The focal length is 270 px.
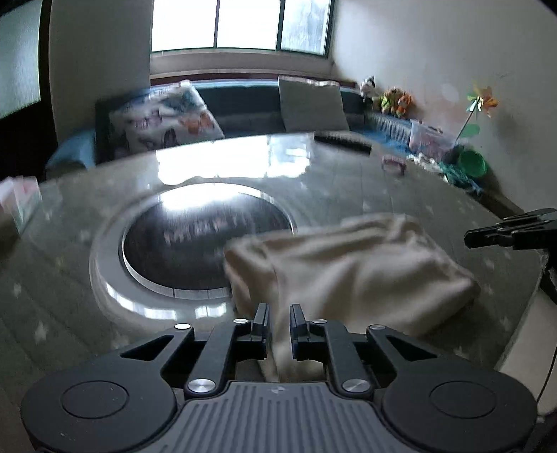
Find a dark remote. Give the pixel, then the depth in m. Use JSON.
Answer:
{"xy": [343, 140], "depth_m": 0.703}

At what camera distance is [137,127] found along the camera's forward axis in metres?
1.304

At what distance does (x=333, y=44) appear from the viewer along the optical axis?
260.1cm

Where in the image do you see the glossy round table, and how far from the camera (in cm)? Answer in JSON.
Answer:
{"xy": [81, 279], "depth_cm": 24.7}

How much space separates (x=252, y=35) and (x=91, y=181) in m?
2.682

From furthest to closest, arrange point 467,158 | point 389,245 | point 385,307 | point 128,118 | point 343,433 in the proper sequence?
point 467,158 → point 128,118 → point 389,245 → point 385,307 → point 343,433

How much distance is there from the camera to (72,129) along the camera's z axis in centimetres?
139.1

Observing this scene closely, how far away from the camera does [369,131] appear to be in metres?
2.197

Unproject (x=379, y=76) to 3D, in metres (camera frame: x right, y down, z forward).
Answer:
(0.999, -1.514, 2.224)

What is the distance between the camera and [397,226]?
33.1 centimetres

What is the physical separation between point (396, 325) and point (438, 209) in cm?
34.6

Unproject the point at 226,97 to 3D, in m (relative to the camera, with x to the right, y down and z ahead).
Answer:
(-0.381, -0.958, 1.776)

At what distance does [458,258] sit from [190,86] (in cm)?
176.7

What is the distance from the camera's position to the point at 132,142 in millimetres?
1298

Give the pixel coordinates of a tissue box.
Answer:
(21, 201)

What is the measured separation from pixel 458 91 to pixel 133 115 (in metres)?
2.320

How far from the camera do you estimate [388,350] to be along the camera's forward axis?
0.075 metres

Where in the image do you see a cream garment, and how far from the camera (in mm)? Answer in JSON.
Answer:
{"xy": [348, 266], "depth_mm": 256}

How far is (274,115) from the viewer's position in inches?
79.21

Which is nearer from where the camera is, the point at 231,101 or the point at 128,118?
the point at 128,118

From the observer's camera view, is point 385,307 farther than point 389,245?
No
